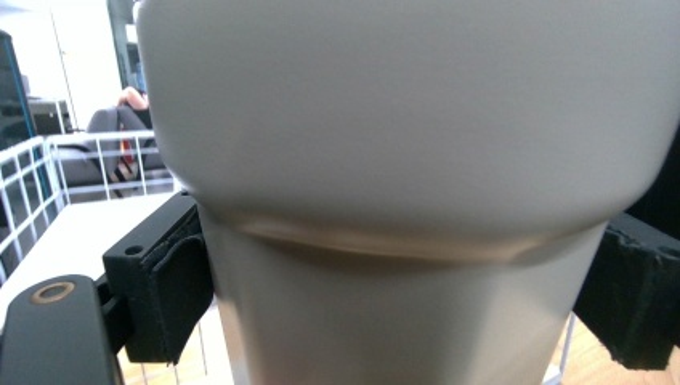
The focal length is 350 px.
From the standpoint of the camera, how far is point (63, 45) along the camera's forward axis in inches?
138.17

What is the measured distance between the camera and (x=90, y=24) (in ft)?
11.695

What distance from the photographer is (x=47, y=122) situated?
3.569m

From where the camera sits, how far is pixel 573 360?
377mm

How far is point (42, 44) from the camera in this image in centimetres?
345.3

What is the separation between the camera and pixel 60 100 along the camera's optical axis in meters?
3.581

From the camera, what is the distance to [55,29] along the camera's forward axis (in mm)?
3452

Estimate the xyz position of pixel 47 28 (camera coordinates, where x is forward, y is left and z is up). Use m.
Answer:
(3.443, 2.916, 1.641)

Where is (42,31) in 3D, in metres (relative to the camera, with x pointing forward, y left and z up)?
(3.436, 2.957, 1.605)

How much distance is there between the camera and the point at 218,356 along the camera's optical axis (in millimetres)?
372

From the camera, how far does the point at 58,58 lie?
11.507 feet

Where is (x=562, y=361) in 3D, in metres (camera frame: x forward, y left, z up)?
(0.352, -0.226, -0.172)
